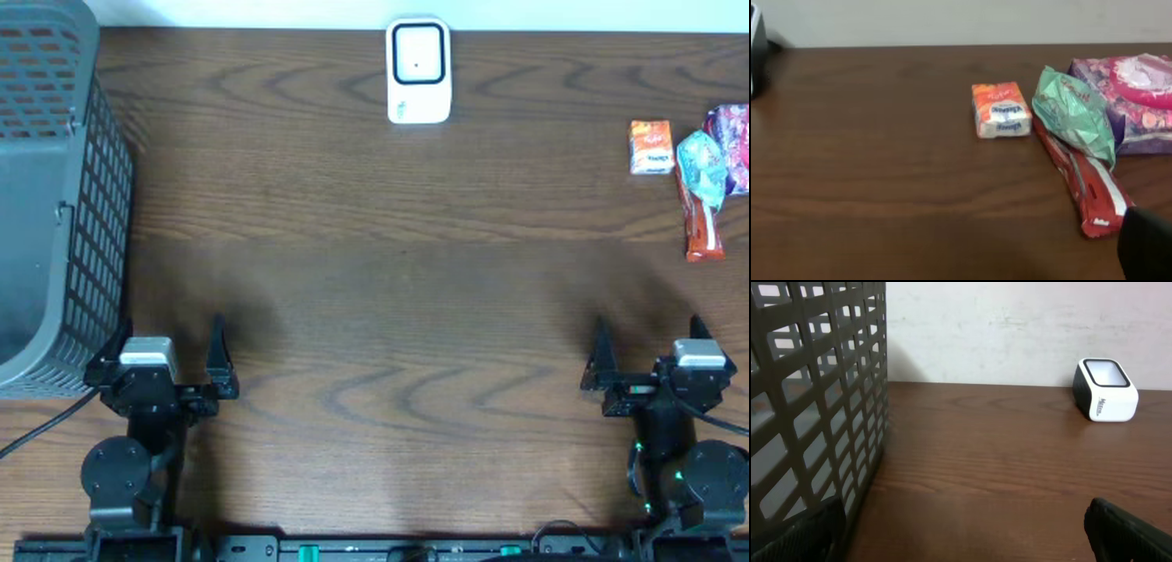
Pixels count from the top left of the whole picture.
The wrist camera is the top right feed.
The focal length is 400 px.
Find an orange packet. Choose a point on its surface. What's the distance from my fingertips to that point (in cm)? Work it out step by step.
Where the fingertips would meet: pixel (908, 252), depth ~ 9.5 cm
Orange packet: pixel (999, 111), depth ~ 39.8 cm
Forward = object depth - fingertip depth = 39.8 - 9.5 = 30.3 cm
Right of the fingertips ~ 9.0 cm
Down from the fingertips ~ -3.0 cm
Straight-line distance = sqrt(forward**2 + right**2 + down**2) = sqrt(30.3**2 + 9.0**2 + (-3.0)**2) = 31.8 cm
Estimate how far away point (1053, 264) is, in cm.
28.4
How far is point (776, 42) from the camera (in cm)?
61.3
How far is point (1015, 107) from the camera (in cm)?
40.0
